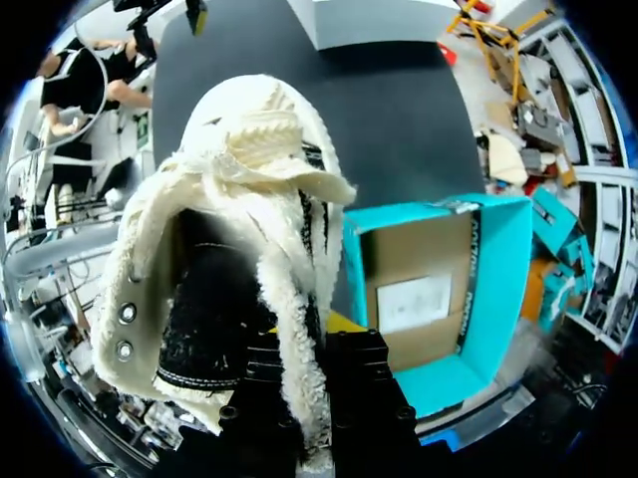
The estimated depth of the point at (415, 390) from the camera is 12.8 inches.
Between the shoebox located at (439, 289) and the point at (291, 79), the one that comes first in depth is the point at (291, 79).
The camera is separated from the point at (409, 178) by 13.2 inches.
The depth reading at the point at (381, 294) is 14.6 inches.
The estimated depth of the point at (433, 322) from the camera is 14.9 inches.
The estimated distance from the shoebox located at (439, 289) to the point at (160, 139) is 26.3 inches.
